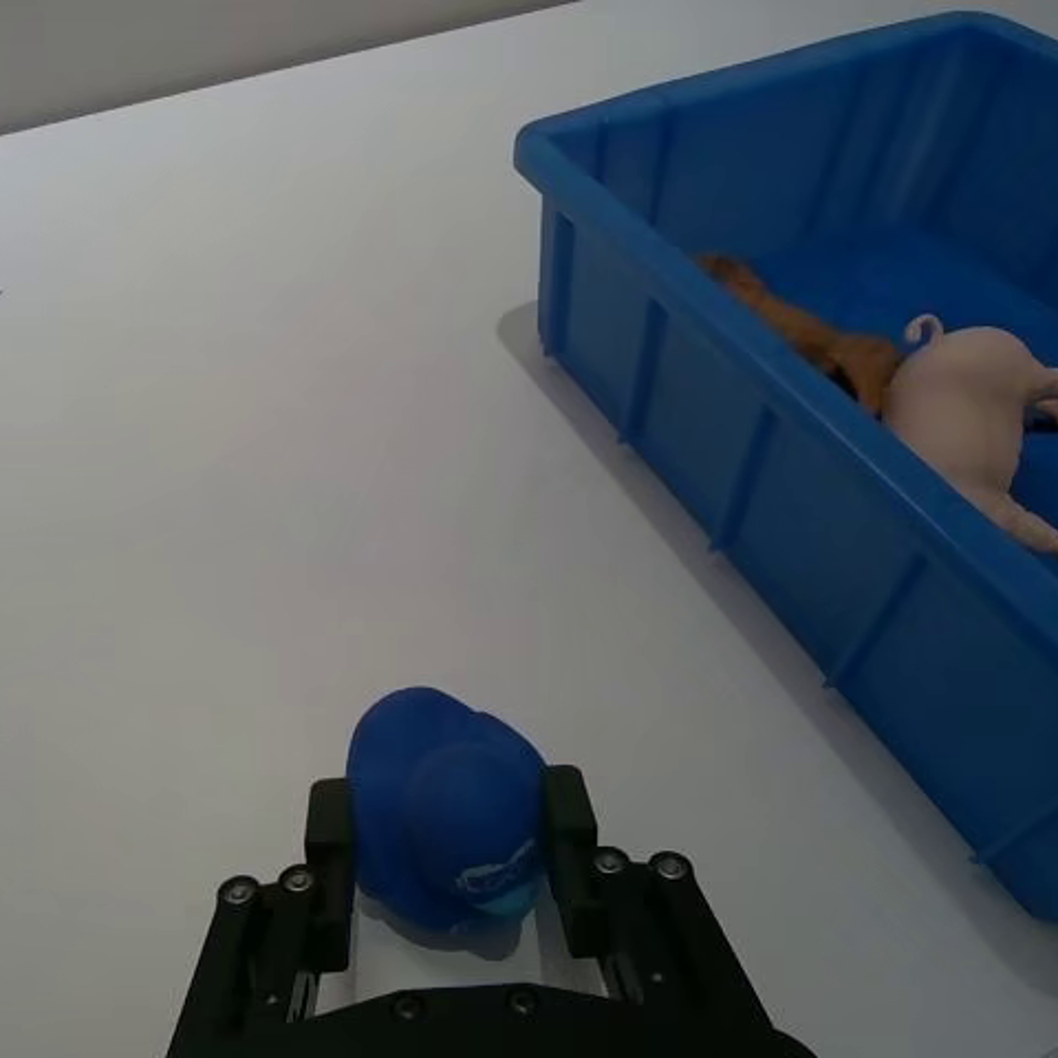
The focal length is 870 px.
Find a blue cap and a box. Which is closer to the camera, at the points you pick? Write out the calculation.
Blue cap: pixel (446, 814), depth ≈ 14.8 cm
Box: pixel (728, 472), depth ≈ 21.6 cm
Comparison: 14.8 < 21.6
Closer: blue cap
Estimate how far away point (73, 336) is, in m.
0.298
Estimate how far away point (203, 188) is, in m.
0.360
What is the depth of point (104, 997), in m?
0.171
